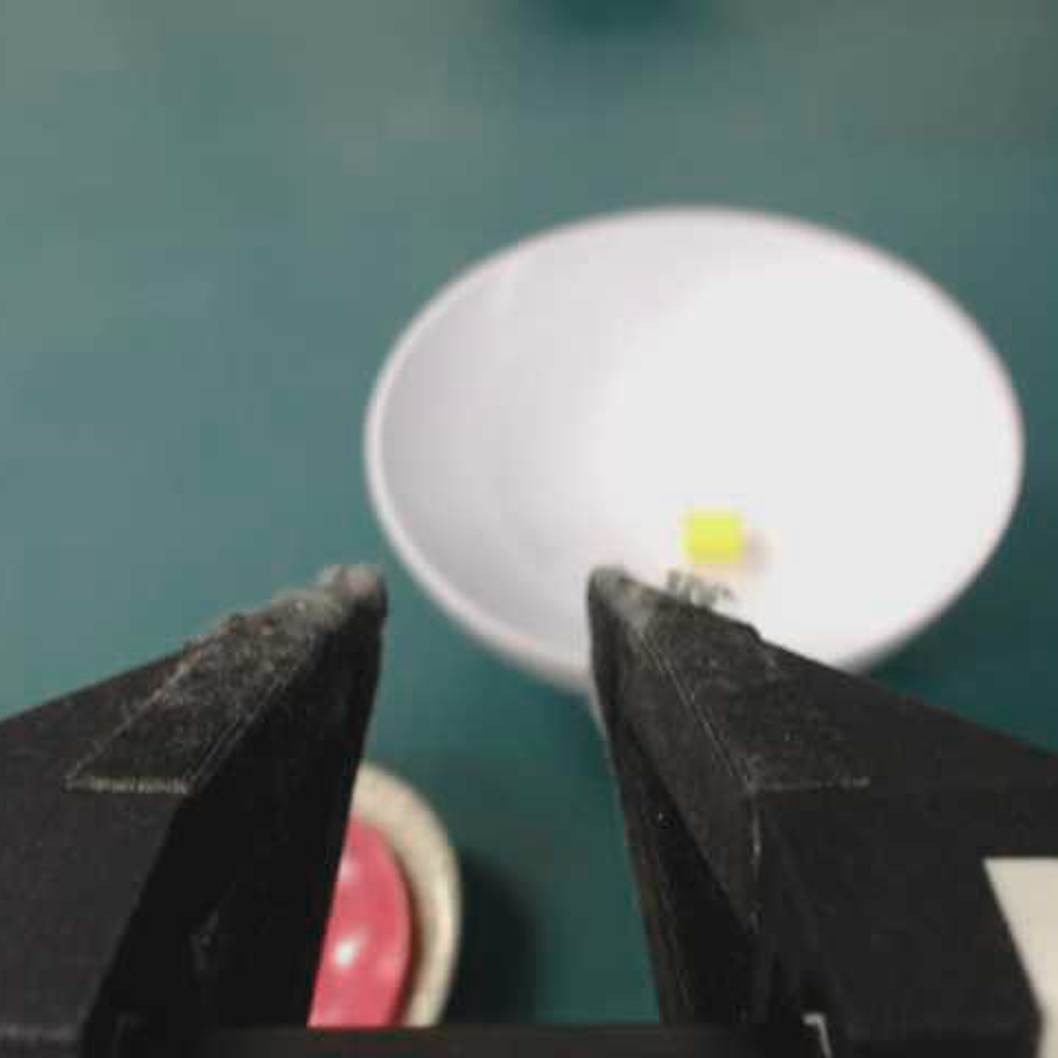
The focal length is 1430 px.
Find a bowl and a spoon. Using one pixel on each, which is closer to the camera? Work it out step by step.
Bowl: pixel (697, 333), depth ≈ 40.4 cm
Spoon: pixel (362, 935), depth ≈ 30.5 cm
Depths: 30.5 < 40.4
Answer: spoon
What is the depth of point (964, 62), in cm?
54.1
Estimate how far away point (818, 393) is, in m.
0.395
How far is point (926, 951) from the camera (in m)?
0.076
